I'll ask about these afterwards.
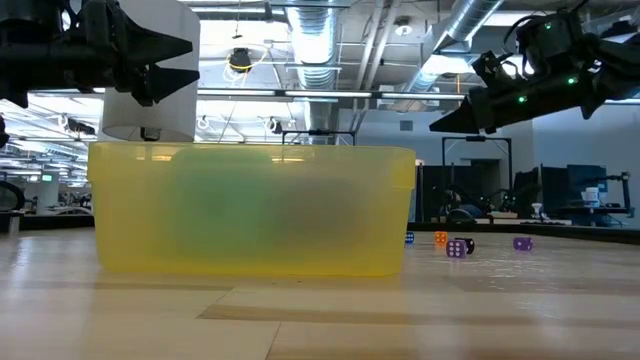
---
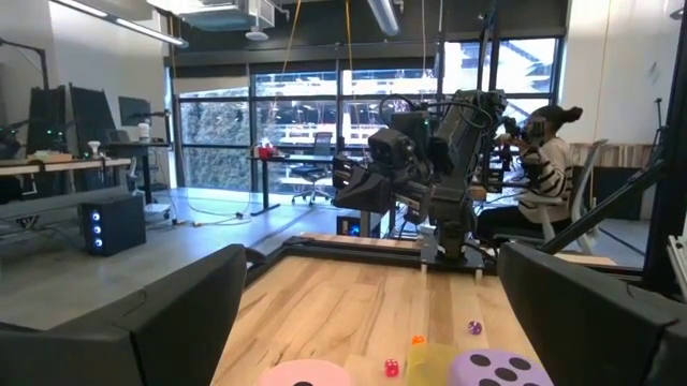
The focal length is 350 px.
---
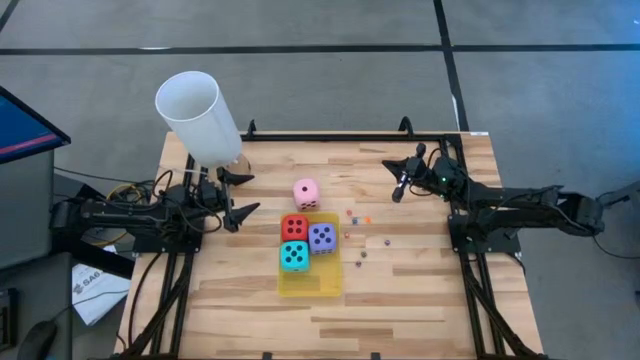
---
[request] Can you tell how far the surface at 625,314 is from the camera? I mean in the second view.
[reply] Somewhere near 6.4 cm.
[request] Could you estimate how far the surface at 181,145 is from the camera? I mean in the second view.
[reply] Its depth is about 530.5 cm.
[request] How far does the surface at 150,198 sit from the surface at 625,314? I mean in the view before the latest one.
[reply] Around 538.1 cm.
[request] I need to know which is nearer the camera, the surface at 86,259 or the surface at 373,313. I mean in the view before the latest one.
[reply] Looks like the surface at 373,313.
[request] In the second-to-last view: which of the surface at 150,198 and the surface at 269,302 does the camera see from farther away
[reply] The surface at 150,198 sits farther back.
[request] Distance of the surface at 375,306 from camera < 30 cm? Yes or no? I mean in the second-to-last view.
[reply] no
